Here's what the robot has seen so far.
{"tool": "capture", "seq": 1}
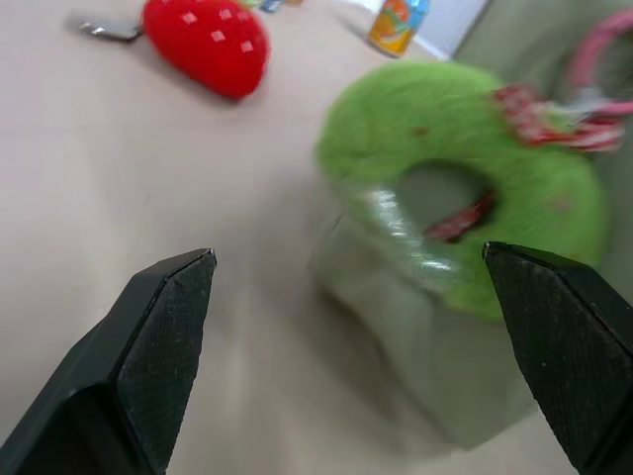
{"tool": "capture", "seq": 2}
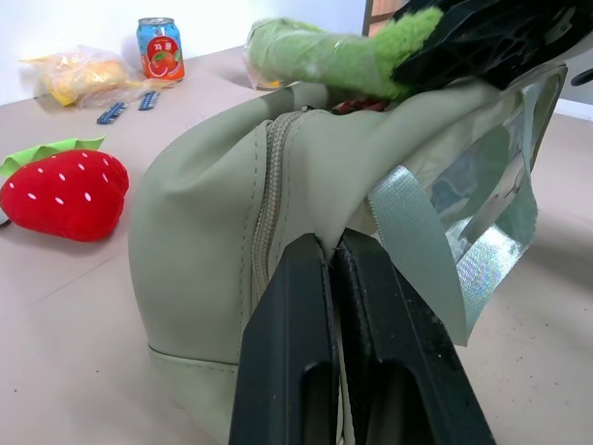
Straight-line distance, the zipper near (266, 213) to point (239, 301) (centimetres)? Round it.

3 centimeters.

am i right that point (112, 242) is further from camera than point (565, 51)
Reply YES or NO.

YES.

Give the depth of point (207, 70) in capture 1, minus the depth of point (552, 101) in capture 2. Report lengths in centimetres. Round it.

7 centimeters.

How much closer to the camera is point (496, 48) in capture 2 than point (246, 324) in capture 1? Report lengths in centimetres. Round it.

3 centimeters.

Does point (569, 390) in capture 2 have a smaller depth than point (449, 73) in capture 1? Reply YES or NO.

NO.

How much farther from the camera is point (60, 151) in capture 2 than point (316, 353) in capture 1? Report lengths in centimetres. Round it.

16 centimeters.

